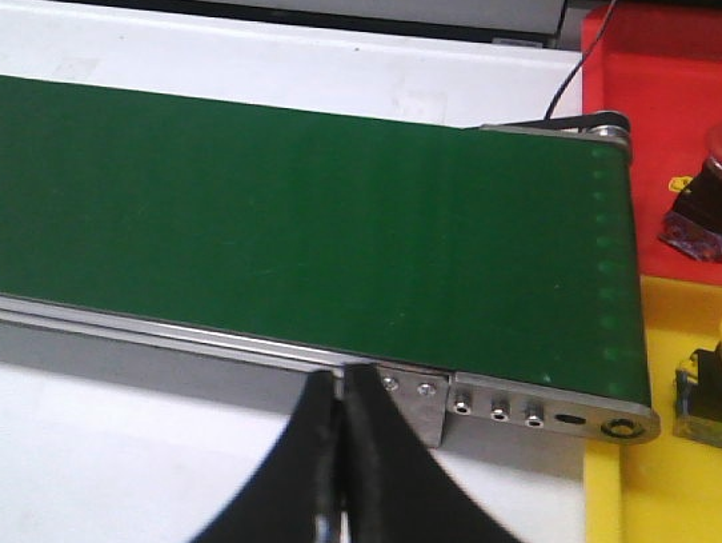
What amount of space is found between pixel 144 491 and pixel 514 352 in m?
0.18

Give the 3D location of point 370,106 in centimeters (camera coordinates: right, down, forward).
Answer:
(0.7, -12.1, 47.7)

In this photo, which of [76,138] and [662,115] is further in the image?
[662,115]

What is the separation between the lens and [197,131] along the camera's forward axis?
35.7 cm

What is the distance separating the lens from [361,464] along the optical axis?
3.30 inches

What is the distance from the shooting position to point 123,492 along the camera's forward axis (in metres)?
0.31

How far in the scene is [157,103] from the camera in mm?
372

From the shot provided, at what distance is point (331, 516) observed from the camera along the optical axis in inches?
2.89

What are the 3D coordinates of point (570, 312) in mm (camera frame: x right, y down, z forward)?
(89, 17, 286)

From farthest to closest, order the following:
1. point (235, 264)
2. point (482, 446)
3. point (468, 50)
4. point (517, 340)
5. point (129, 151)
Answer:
point (468, 50) → point (129, 151) → point (482, 446) → point (235, 264) → point (517, 340)

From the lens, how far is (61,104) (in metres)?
0.37

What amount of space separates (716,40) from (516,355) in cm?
34.7

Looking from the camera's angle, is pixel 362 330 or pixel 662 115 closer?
pixel 362 330

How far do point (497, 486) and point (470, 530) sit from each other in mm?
260

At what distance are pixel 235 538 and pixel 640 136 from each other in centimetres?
44.5

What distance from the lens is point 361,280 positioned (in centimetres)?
29.7

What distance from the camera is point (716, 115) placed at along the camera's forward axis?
0.46 meters

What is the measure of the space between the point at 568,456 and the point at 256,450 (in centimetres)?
14.9

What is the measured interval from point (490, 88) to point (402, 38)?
0.09 meters

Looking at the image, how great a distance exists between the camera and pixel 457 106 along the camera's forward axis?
0.47 meters

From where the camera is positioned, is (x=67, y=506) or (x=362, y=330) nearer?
(x=362, y=330)

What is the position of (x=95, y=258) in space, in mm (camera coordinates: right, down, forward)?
(-125, -6, 306)

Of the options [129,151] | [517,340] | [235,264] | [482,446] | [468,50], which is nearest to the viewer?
[517,340]
